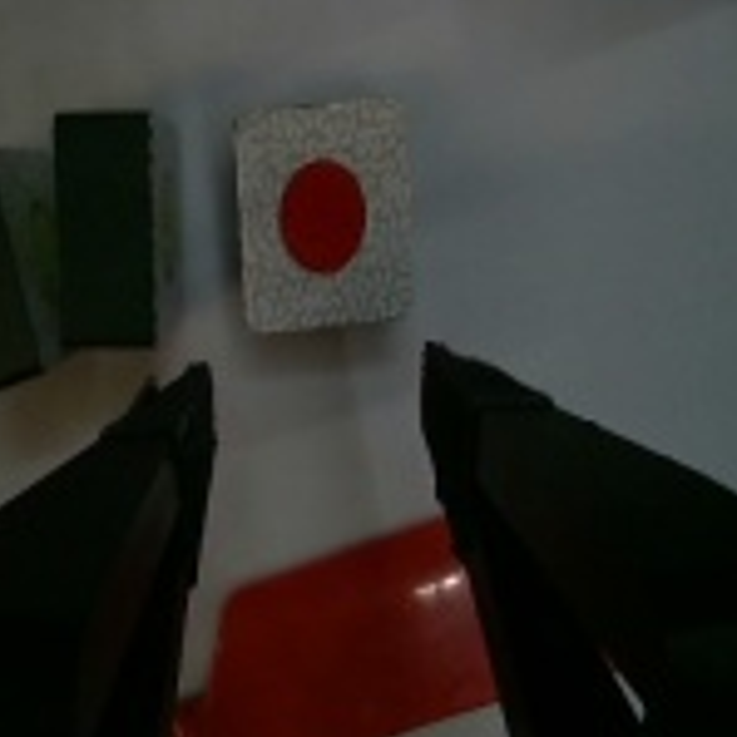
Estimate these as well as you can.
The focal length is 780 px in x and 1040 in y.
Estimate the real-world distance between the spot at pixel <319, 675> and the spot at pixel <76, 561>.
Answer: 0.114 m
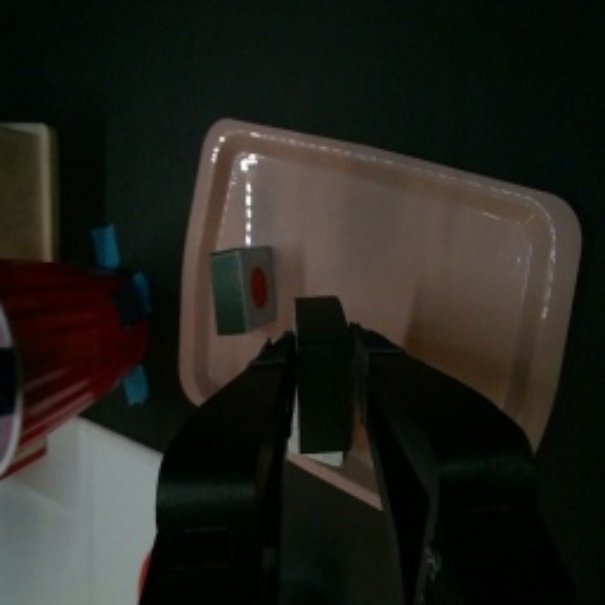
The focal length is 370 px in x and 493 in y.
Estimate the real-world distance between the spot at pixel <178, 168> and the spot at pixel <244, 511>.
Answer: 0.232 m
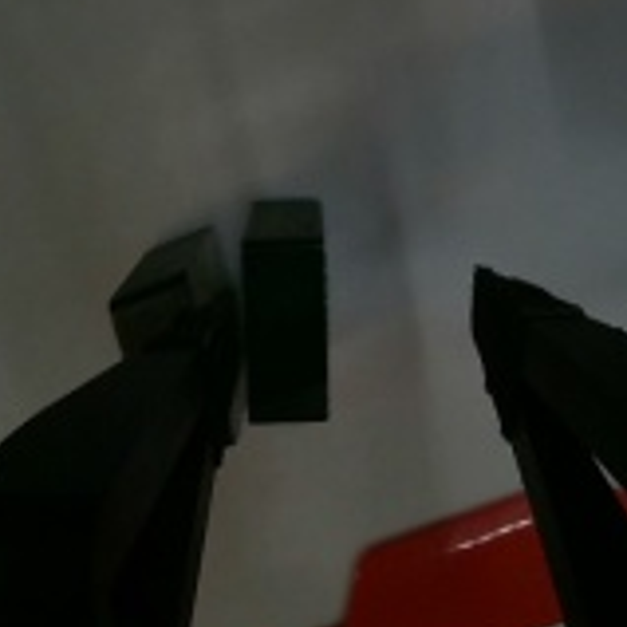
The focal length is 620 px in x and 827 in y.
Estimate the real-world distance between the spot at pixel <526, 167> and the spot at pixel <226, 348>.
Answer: 0.087 m
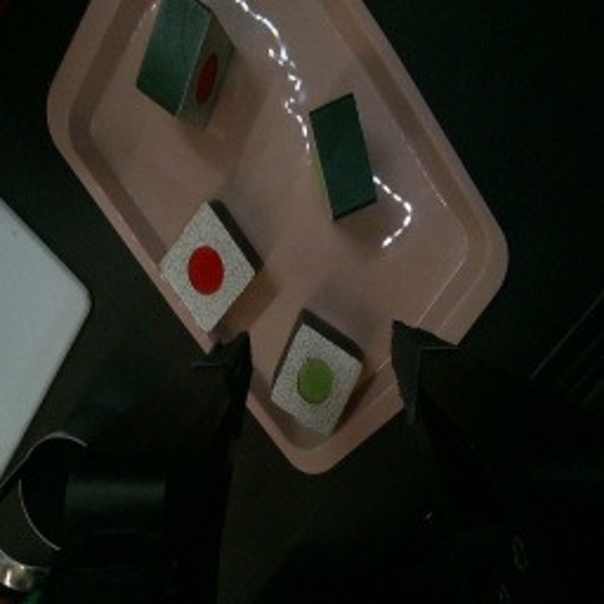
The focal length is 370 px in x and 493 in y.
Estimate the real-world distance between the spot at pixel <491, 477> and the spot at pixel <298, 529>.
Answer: 0.165 m
